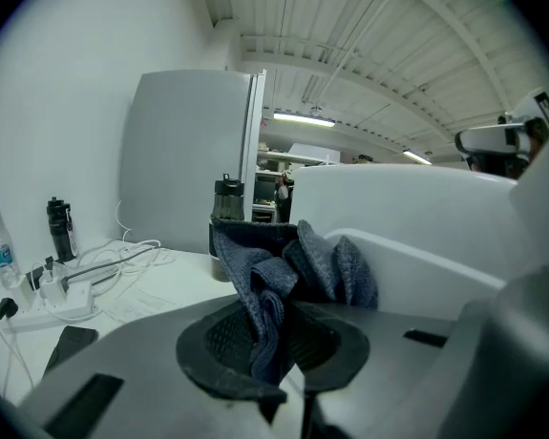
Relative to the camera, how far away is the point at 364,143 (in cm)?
333.7

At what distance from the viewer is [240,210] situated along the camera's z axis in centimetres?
34.7

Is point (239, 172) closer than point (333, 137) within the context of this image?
Yes

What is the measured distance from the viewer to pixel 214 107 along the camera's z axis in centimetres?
44.2

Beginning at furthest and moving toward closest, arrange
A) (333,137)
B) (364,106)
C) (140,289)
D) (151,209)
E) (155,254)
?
(333,137)
(364,106)
(151,209)
(155,254)
(140,289)

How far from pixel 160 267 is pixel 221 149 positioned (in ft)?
1.462

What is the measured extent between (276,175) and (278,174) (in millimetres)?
50

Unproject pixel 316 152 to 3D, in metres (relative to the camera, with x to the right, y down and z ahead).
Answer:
(1.117, -1.779, 3.576)

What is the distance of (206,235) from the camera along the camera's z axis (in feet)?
1.720

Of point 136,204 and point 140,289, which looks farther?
point 136,204

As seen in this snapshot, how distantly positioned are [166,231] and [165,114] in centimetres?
46.2

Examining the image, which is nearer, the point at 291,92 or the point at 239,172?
the point at 239,172

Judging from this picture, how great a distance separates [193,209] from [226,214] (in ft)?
0.858

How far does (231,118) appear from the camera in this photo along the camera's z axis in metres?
0.468

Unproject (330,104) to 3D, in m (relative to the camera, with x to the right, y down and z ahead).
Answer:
(1.139, -2.287, 2.355)

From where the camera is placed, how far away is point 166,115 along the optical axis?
39.8 cm

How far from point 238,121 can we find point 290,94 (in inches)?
105.27

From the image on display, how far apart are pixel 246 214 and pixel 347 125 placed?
3.850 metres

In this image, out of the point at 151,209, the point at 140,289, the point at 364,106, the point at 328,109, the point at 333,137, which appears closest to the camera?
the point at 140,289

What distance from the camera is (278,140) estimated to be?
140.65 inches

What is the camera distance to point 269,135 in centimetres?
335.3

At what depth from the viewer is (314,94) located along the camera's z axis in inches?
83.83

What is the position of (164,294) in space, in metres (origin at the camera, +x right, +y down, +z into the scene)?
(-0.240, 0.165, 0.247)
